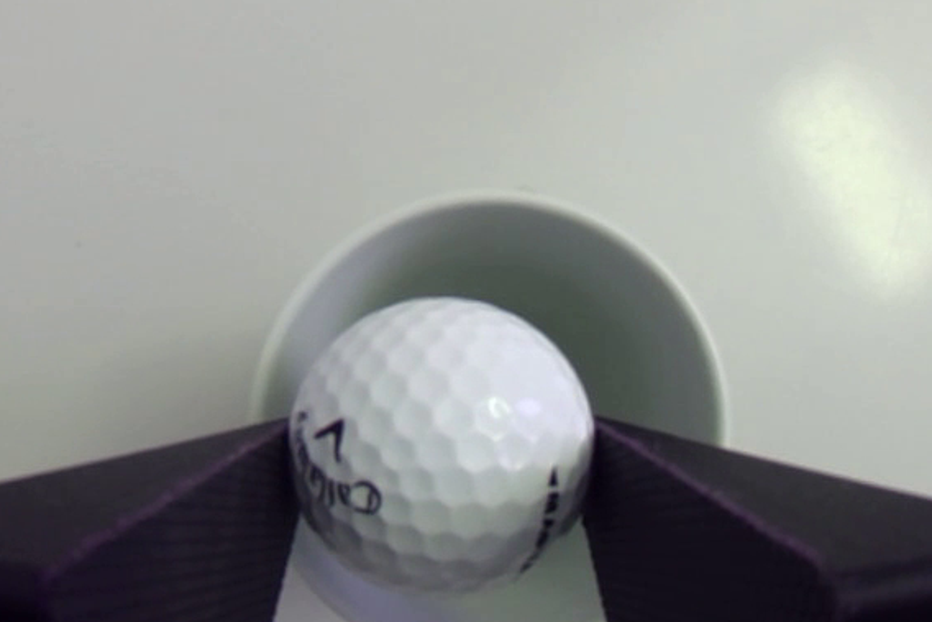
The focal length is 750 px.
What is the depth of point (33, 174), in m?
0.24
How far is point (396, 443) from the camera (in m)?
0.11
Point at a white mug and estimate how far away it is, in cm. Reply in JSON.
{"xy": [632, 299], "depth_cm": 15.5}
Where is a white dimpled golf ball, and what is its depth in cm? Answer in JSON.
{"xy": [440, 445], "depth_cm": 10.7}
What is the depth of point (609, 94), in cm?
23.3
